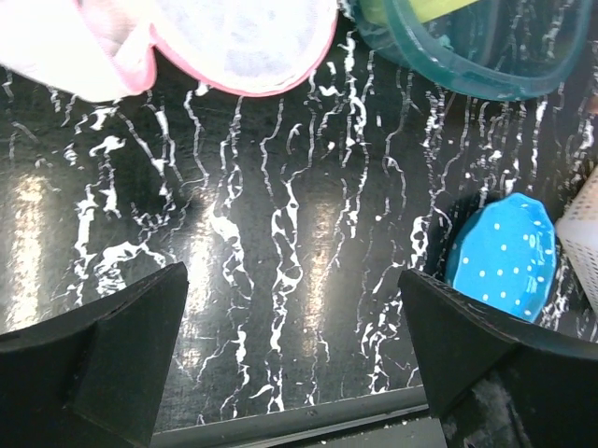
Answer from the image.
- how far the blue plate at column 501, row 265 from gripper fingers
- 0.404 m
